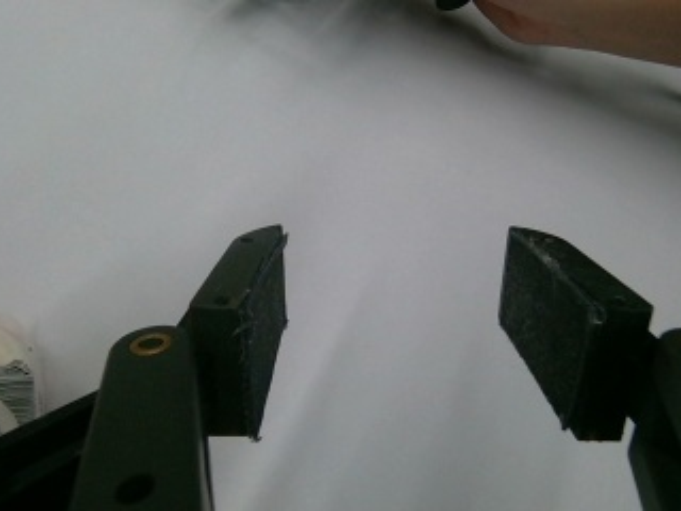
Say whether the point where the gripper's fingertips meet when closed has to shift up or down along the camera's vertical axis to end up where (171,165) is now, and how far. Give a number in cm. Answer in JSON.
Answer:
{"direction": "up", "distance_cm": 5.1}

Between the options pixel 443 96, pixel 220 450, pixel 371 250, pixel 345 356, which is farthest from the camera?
pixel 443 96

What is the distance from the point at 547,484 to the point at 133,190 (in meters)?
0.222

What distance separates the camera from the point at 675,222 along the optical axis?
0.273m

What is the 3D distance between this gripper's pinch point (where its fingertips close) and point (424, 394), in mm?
101

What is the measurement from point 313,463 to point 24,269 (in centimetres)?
13.9

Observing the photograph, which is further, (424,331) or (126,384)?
(424,331)

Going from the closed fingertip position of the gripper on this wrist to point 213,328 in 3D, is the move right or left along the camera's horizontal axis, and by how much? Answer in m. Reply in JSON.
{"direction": "left", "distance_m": 0.032}

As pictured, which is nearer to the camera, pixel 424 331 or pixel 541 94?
pixel 424 331

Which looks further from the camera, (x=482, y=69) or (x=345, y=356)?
(x=482, y=69)

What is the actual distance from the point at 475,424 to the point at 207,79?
0.719 ft

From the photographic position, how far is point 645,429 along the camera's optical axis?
70 millimetres

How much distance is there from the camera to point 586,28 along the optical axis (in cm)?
26.9

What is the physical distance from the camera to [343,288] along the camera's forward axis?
0.693 feet

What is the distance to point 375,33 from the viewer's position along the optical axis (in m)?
0.295

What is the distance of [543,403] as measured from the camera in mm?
206

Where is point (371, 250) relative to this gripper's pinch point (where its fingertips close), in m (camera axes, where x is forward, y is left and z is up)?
(0.110, -0.003, 0.010)

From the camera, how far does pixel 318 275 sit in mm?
212

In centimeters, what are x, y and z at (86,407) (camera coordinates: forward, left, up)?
(6.9, 3.8, -2.3)

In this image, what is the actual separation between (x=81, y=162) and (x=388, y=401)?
0.175 meters

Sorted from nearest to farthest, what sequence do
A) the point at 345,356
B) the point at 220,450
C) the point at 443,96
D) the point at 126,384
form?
the point at 126,384 → the point at 220,450 → the point at 345,356 → the point at 443,96

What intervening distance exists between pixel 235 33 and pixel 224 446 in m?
0.225

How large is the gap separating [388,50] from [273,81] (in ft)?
0.266

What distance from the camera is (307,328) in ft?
0.655

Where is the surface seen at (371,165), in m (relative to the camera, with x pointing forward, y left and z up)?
(0.246, -0.017, 0.048)

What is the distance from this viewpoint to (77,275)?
191 millimetres

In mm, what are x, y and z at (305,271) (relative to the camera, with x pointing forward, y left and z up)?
(212, 16, -7)
